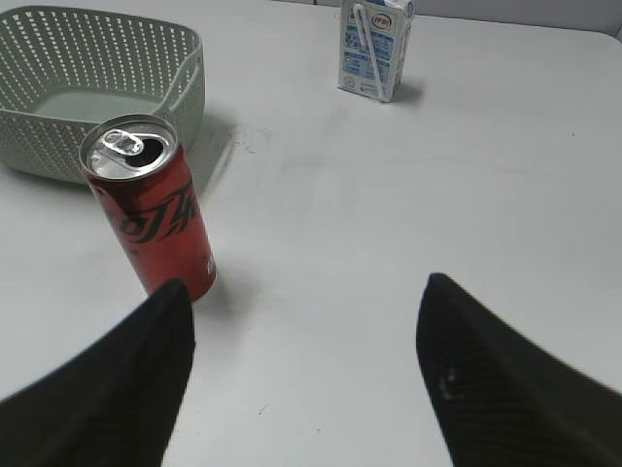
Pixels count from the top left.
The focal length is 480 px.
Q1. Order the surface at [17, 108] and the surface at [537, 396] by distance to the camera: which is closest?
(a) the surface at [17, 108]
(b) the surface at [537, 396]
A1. b

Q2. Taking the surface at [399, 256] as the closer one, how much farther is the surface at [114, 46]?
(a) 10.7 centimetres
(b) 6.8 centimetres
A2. a

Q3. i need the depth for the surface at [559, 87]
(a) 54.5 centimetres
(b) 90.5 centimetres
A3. a

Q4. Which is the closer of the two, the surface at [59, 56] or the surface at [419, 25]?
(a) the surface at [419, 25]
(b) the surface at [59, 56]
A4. b

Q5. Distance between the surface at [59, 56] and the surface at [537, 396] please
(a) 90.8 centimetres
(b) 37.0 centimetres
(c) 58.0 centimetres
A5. c

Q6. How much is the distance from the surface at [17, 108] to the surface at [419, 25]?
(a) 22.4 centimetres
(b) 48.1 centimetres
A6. b

